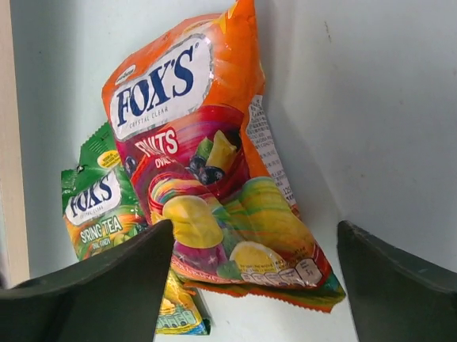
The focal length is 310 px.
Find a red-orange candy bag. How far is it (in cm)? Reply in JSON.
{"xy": [182, 99], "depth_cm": 13.2}
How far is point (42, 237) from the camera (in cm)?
31.3
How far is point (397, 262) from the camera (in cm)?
9.2
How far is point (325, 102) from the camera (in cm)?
14.2
